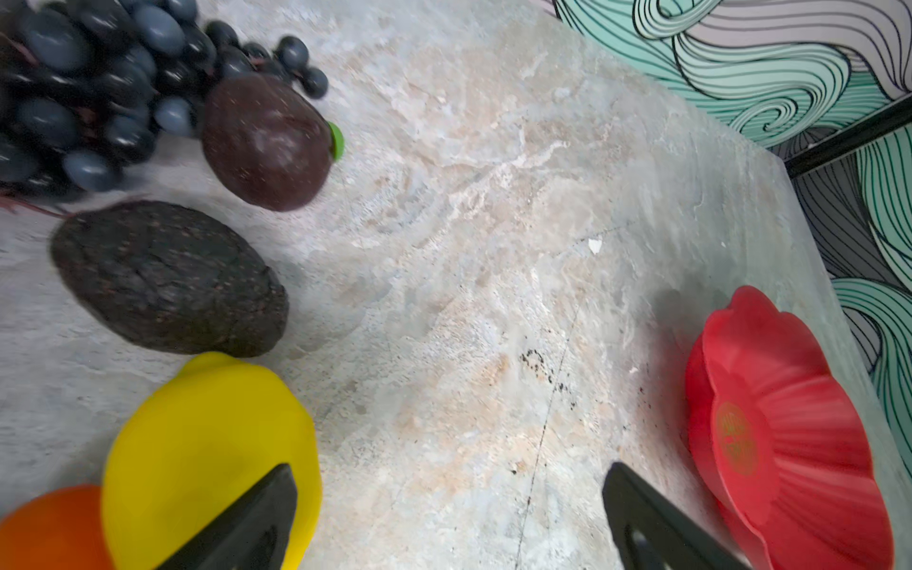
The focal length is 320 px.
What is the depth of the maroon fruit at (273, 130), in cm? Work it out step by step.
Actual size ≈ 5.7 cm
Endpoints: (225, 187), (302, 97)
Apparent size = √((302 − 225)² + (187 − 97)²) = 118 px
Depth = focal length × actual size ÷ apparent size = 320 × 5.7 ÷ 118 = 15.5 cm
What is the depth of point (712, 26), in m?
0.452
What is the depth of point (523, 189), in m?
0.292
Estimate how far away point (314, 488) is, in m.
0.127
